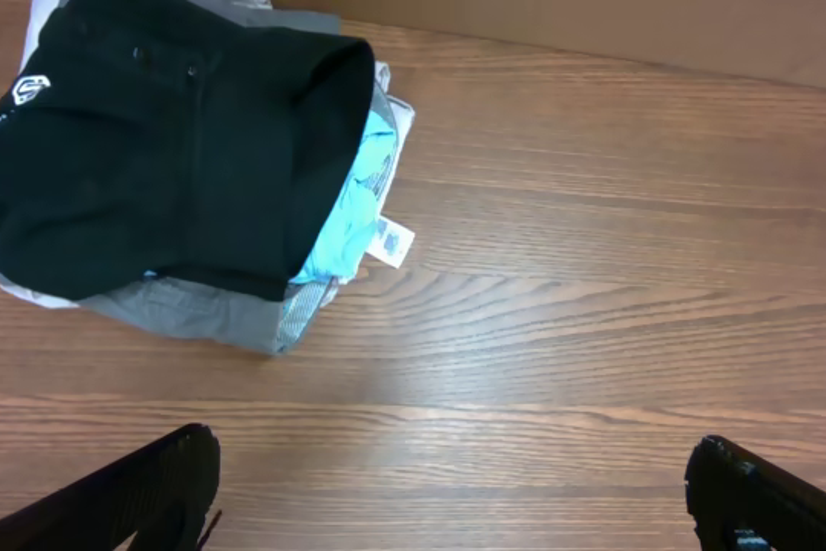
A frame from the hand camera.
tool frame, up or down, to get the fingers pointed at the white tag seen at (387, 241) down
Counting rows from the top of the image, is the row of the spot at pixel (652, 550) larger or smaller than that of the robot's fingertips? larger
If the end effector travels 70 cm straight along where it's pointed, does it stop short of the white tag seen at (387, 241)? no
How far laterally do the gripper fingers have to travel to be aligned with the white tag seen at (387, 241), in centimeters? 6.4 cm left
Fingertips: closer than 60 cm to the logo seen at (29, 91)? yes
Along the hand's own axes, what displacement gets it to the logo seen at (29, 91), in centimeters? 26.2 cm left, 4.1 cm up, 25.1 cm forward
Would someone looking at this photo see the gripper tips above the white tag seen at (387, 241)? no
